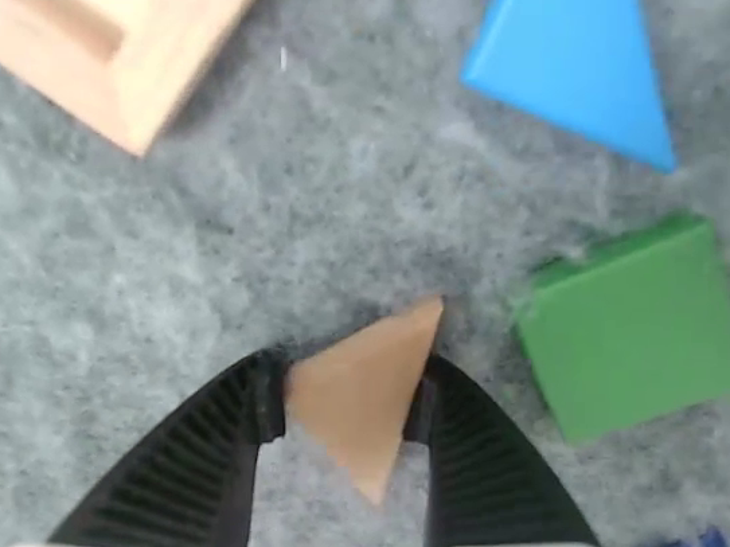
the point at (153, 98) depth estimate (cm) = 8.7
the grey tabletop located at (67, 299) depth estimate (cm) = 11.2
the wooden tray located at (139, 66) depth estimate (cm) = 8.6
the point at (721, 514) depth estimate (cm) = 13.3
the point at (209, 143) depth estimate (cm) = 9.9
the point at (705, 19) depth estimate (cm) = 8.9
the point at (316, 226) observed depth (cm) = 10.5
